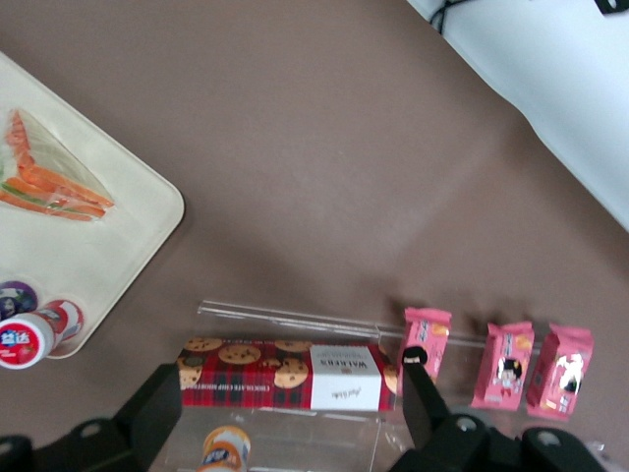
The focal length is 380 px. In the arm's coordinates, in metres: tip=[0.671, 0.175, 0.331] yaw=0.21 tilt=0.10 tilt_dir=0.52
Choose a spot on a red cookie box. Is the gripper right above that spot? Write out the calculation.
Red cookie box: at (281, 374)
Spot straight below the gripper: (286, 253)
Offset right in the picture ≈ -0.010 m
Offset up in the picture ≈ -0.110 m
Picture right, in the arm's axes = (cos(yaw), sin(yaw)) = (cos(0.21), sin(0.21)) = (0.978, 0.208)
Picture up, in the arm's axes = (-sin(yaw), cos(yaw)) = (-0.208, 0.978)
Move = offset right × picture right + offset up × picture up = -0.010 × (0.978, 0.208) + (-0.110) × (-0.208, 0.978) = (0.013, -0.110) m
Target = tip + move = (0.671, 0.175) + (0.013, -0.110) = (0.684, 0.065) m
Distance to move = √(0.013² + (-0.110)²) = 0.111 m
Lined up (within 0.02 m)? 0.111 ≥ 0.02, so no
